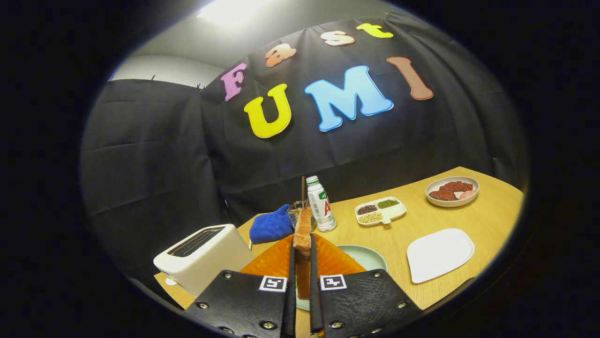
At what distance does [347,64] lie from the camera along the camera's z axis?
1.706 feet

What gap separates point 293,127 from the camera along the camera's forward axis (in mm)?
715

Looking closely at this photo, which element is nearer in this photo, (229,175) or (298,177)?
(298,177)

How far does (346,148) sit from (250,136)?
54.9 cm

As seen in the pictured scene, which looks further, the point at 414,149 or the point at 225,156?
the point at 225,156

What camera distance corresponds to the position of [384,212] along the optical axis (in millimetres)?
423

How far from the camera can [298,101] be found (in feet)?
2.22

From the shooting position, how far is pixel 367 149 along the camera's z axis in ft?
1.94

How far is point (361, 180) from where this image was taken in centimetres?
63.3

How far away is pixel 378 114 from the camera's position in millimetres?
536

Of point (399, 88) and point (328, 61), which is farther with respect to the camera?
point (328, 61)

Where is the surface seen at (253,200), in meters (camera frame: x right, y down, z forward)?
(-0.311, 0.178, 0.904)

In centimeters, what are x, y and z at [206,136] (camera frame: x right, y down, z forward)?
(-74.4, -33.4, 96.6)

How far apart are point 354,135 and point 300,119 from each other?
27.1cm

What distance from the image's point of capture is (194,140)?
34.62 inches

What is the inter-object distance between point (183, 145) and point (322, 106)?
0.92 m

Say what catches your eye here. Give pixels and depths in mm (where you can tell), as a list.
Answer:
- table (487, 216)
- compartment dish (380, 211): 437 mm
- blue cloth (271, 225): 500 mm
- bottle (322, 204): 450 mm
- meat bowl (452, 191)

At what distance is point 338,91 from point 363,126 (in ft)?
0.70
